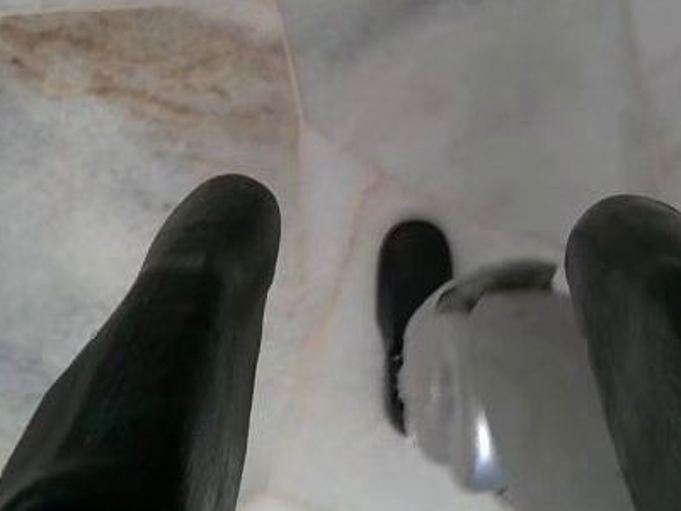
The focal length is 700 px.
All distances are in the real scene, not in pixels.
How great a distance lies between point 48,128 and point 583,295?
0.63 metres

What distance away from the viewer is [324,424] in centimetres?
67.2

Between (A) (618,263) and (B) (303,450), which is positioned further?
(B) (303,450)

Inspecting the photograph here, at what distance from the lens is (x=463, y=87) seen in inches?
24.59

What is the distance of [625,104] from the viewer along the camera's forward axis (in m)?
0.63

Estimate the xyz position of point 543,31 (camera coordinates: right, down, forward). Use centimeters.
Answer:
(18.7, -20.6, 61.8)

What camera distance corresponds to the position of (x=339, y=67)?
2.046 ft

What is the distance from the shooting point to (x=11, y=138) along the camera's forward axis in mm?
643

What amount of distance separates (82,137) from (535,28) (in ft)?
1.40

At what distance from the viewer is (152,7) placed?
622mm

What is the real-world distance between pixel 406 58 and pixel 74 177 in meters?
0.32

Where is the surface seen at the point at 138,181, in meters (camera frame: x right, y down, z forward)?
(-0.185, -0.068, 0.643)

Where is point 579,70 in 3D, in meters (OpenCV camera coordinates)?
(0.221, -0.171, 0.622)

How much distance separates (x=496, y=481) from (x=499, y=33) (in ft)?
1.60

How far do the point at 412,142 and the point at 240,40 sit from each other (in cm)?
18.2

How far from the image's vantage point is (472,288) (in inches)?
12.48

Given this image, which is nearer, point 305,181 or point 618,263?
point 618,263

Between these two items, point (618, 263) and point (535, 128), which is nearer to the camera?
point (618, 263)

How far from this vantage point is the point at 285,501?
0.69 m

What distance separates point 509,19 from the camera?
2.022 ft

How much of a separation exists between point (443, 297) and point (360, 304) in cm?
29.8
